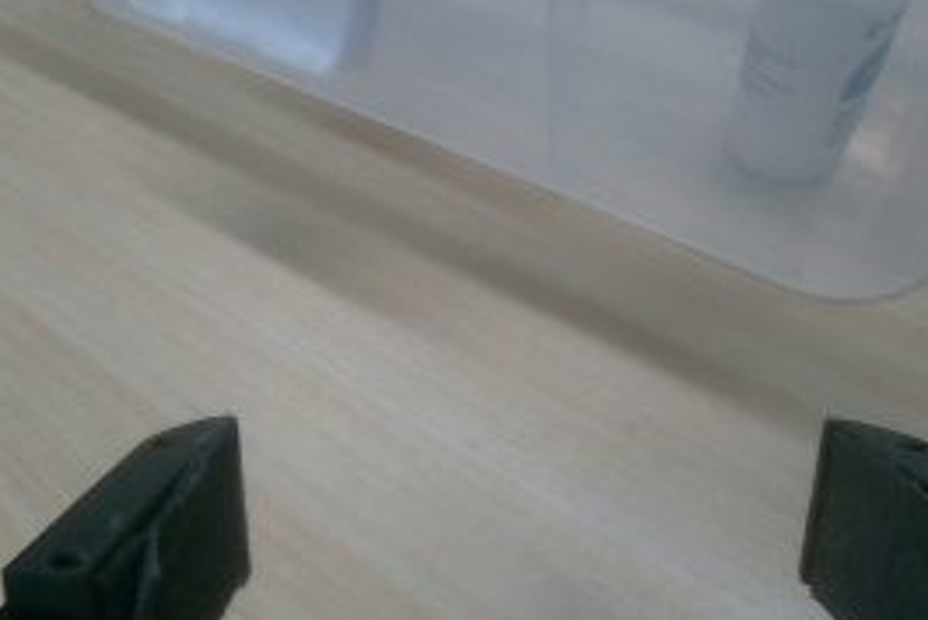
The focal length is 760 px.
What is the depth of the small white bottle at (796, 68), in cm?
17.0
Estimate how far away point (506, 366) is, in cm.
17.8
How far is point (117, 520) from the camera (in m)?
0.07
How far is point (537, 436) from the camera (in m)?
0.17
